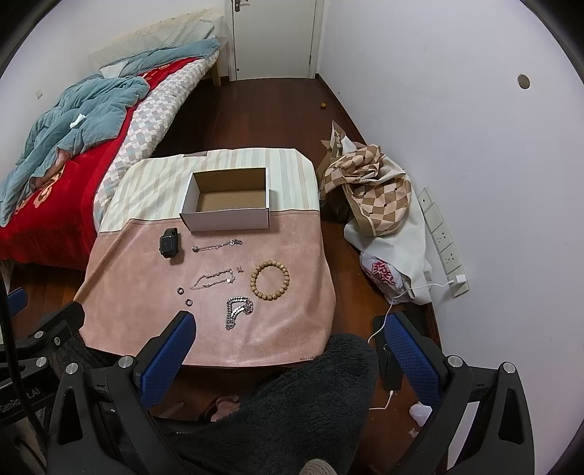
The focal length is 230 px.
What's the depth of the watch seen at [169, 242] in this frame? 40.2 centimetres.
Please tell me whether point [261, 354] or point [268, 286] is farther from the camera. Point [268, 286].
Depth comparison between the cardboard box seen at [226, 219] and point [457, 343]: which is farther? Point [457, 343].
